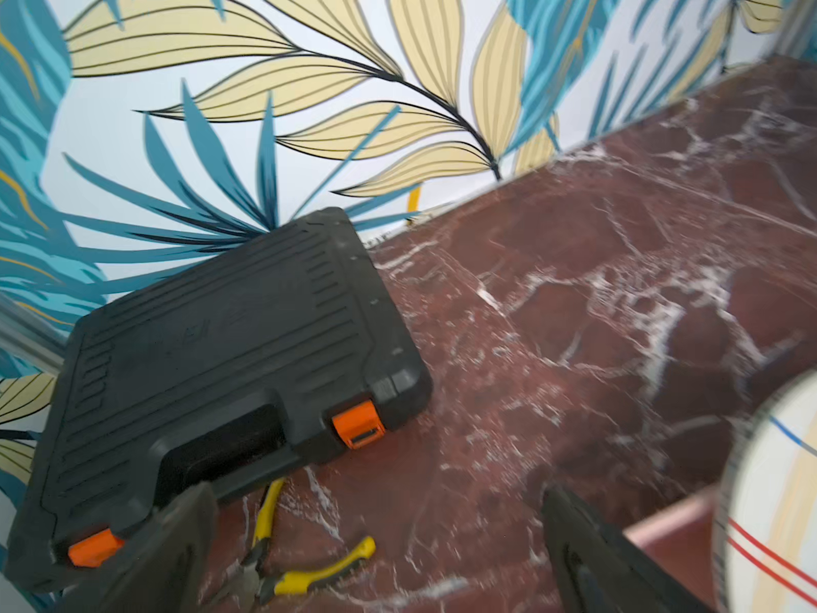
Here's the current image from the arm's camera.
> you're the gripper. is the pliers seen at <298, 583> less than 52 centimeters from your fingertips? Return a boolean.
true
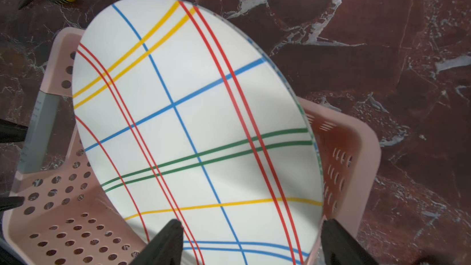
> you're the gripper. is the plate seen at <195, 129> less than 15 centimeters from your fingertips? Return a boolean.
true
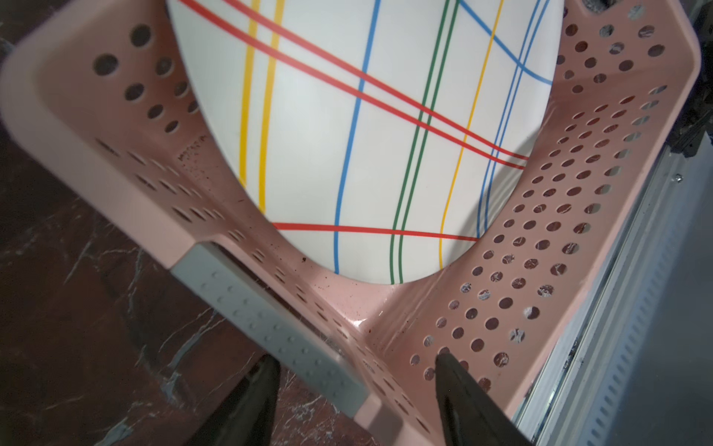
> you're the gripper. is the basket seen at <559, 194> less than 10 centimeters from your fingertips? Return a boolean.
false
